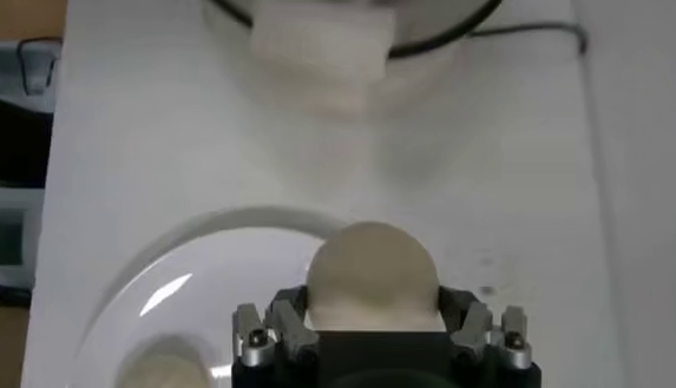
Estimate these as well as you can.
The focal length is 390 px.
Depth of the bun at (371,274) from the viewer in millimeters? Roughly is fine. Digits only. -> 218
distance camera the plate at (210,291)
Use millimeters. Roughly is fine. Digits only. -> 374
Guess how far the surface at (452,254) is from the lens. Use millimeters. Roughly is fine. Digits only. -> 410
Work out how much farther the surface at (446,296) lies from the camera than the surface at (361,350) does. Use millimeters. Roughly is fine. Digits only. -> 61
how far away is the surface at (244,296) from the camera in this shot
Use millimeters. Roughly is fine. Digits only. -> 378
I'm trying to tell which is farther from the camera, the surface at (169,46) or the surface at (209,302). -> surface at (169,46)
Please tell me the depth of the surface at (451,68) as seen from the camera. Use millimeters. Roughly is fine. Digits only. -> 455
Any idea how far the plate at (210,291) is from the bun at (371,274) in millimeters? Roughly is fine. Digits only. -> 215
